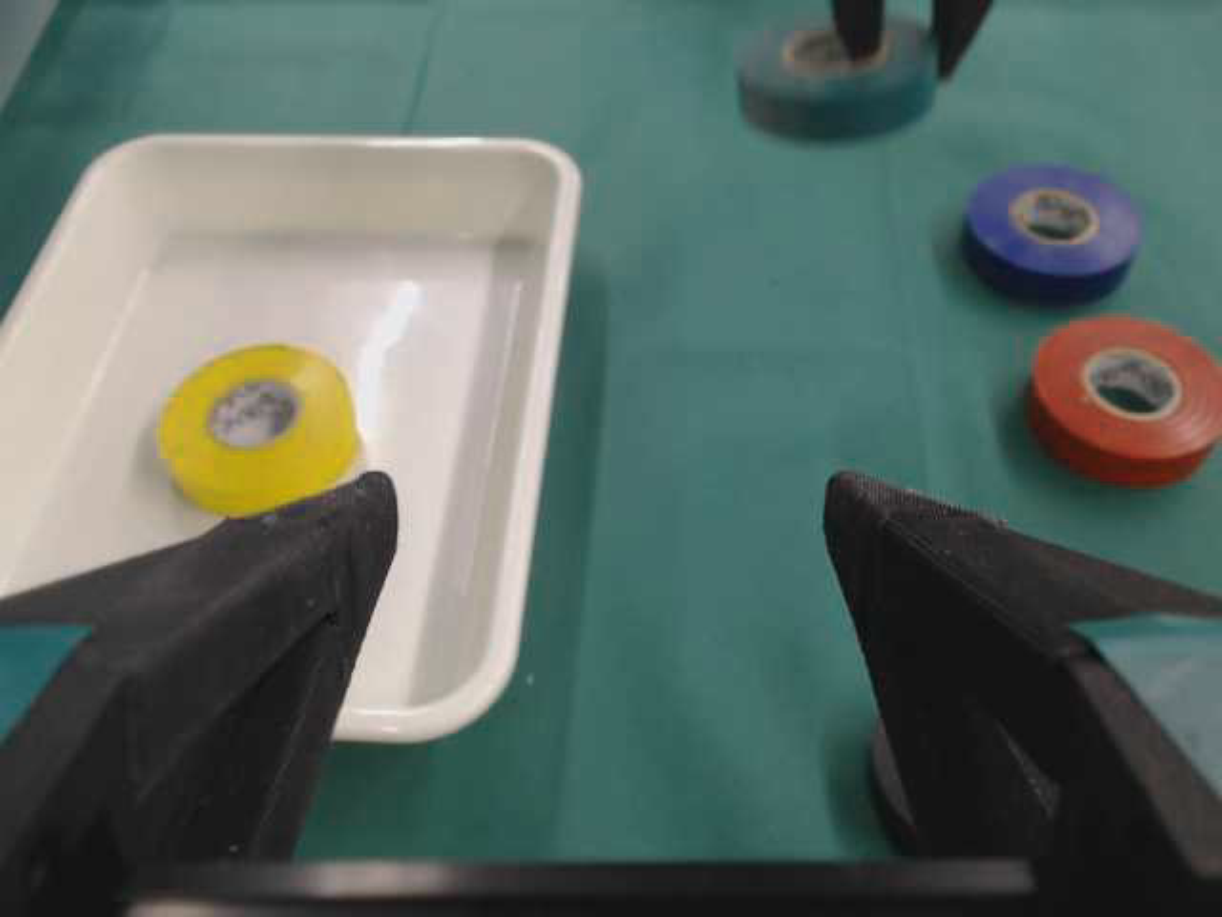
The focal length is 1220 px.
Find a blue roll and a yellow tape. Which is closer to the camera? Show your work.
Blue roll: at (1051, 230), depth ≈ 54.7 cm
Yellow tape: at (256, 434), depth ≈ 47.5 cm
Comparison: 47.5 < 54.7
Closer to the camera: yellow tape
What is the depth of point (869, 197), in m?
0.584
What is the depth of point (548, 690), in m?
0.423
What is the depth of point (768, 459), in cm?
48.5
